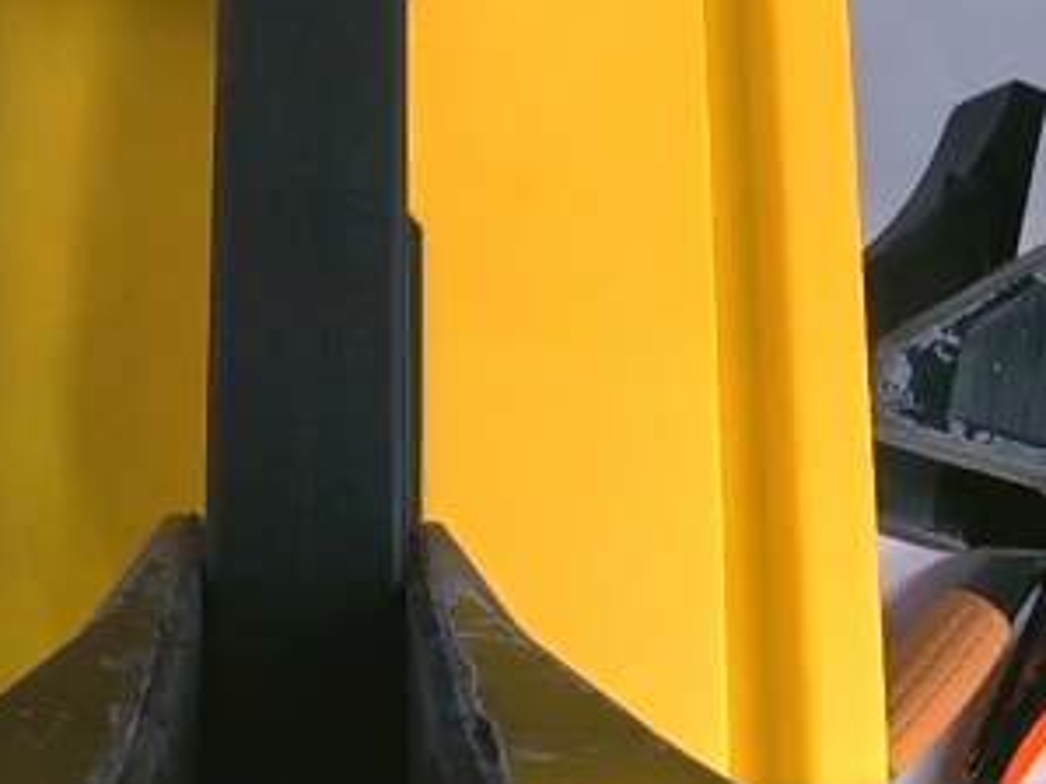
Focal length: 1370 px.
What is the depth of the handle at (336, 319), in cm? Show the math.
True size: about 1.9 cm
Edge pixels: (212, 317), (415, 321)
Size in pixels = sqrt((415 - 212)^2 + (321 - 317)^2) = 203 px
Depth = focal length * true size / size in pixels = 1370 * 1.9 / 203 = 12.8 cm
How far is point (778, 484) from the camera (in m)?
0.171
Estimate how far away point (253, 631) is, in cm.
12.1
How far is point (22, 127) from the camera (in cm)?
17.4
